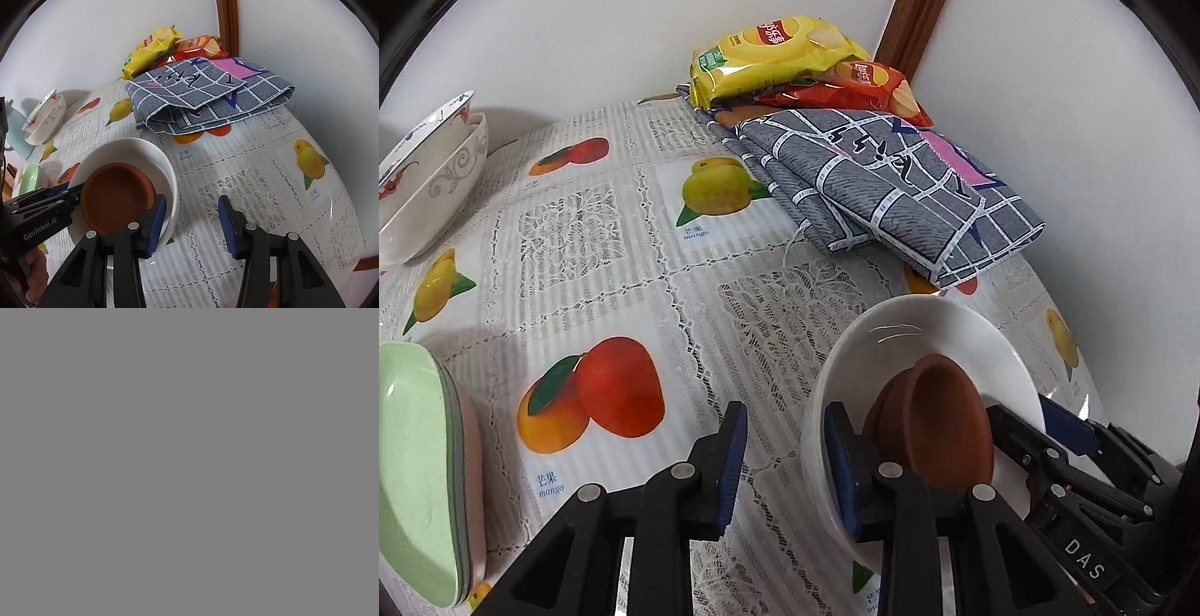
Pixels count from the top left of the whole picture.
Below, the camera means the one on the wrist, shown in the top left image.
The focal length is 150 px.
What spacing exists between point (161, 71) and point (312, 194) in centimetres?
31.5

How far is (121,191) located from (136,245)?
7.1 centimetres

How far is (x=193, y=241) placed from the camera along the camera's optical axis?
5.14 inches

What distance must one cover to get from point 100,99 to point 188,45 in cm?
27.5

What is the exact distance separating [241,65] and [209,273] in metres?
0.33

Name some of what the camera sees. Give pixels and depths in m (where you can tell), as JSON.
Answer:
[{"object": "wide white ceramic bowl", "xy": [133, 151], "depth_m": 0.138}, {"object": "fruit-printed lace tablecloth", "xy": [248, 180]}, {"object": "light blue jug", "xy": [16, 132]}, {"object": "shallow terracotta-brown clay dish", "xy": [116, 194], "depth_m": 0.120}, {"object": "folded grey checked cloth", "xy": [208, 95], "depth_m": 0.197}]

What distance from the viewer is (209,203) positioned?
14.9 cm

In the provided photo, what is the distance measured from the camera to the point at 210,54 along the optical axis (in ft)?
0.87

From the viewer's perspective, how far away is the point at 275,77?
0.19 meters

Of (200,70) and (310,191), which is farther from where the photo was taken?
(200,70)

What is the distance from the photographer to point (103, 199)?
11.3 centimetres

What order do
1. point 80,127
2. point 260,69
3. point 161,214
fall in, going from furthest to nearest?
point 80,127 > point 260,69 > point 161,214

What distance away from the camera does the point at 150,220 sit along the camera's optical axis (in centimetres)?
8.1

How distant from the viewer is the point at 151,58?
27.8 cm

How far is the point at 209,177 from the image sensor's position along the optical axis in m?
0.17

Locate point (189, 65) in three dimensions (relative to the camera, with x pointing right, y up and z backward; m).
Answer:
(-0.007, 0.184, -0.234)

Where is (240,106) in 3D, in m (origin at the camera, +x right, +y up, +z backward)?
(0.070, 0.081, -0.196)
